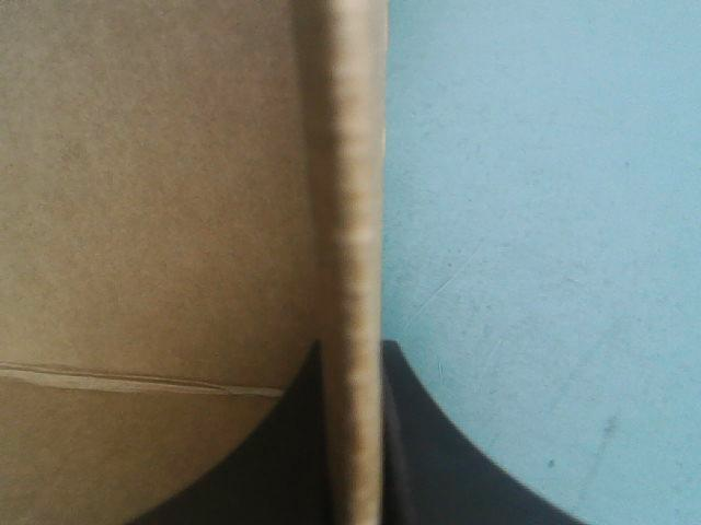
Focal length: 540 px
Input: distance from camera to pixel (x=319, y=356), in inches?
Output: Approx. 4.3 in
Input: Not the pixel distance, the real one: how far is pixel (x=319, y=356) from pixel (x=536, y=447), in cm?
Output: Approx. 23.3 cm
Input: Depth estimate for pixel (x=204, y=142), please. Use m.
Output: Approx. 0.172 m
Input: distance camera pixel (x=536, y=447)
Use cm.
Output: Approx. 29.5 cm
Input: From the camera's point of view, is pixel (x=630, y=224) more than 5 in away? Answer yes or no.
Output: Yes
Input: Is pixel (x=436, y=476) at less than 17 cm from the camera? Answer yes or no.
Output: Yes
